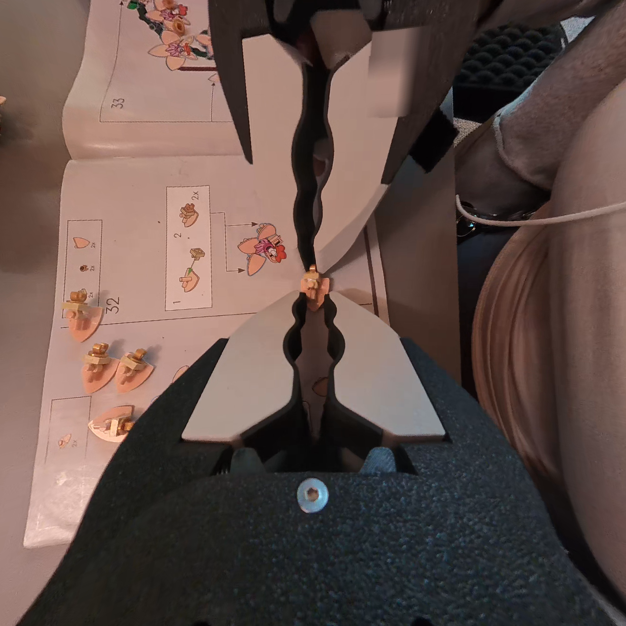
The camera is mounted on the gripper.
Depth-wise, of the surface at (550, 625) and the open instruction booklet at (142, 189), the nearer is the surface at (550, 625).
